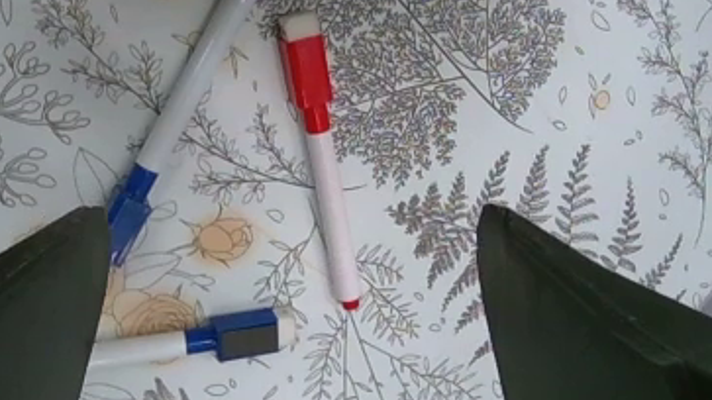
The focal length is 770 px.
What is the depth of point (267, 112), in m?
0.268
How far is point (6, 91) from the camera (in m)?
0.239
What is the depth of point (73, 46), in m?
0.243
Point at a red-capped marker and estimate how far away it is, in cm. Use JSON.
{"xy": [303, 48], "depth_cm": 25.5}
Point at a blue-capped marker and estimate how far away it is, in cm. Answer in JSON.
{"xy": [128, 214], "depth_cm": 24.7}
